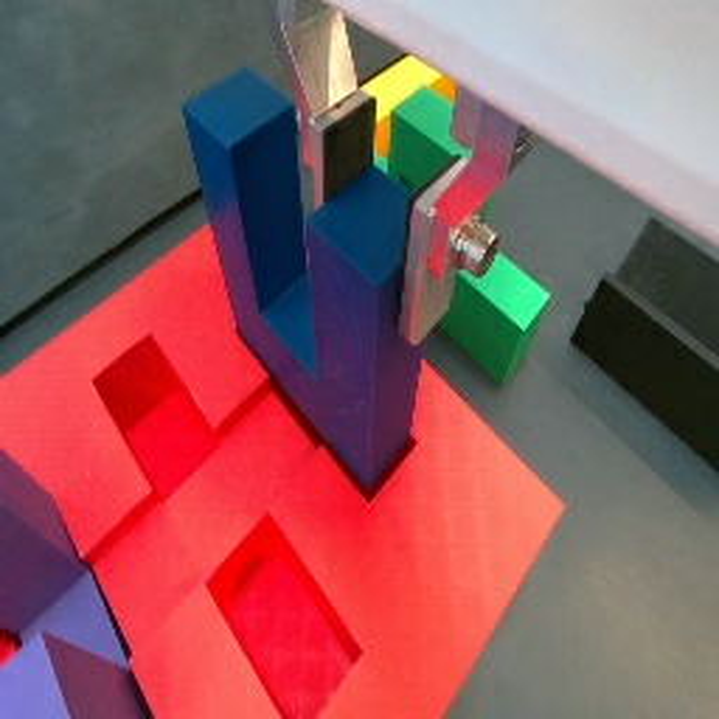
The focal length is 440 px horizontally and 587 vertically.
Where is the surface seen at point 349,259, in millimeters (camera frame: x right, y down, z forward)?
(0, -23, 132)

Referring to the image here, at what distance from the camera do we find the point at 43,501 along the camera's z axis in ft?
0.596

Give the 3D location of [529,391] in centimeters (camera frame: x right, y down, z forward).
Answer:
(11.8, 1.4, 29.0)

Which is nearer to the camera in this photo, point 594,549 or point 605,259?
point 594,549

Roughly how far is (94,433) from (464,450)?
17.9 cm

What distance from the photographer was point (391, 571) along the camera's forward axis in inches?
7.32

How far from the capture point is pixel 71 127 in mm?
312

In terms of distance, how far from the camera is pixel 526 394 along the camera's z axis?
288 mm

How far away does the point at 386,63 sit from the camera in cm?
45.4

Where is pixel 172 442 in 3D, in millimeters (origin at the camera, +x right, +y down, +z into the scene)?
(-104, 35, 256)

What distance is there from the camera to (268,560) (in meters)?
0.230

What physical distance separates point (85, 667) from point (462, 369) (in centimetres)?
23.5

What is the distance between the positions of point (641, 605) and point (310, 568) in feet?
0.593

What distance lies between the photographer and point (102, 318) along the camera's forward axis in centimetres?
24.2

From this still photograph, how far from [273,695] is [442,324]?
0.201 meters

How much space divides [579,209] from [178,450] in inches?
13.48

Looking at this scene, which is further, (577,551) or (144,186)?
(144,186)

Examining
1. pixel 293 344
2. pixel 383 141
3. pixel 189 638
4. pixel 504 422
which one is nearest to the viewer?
pixel 189 638

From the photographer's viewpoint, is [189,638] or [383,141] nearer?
[189,638]

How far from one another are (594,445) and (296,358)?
0.195 m

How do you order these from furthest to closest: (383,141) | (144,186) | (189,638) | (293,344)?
(383,141) > (144,186) > (293,344) > (189,638)

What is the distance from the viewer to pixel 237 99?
172mm

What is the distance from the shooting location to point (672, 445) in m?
0.273
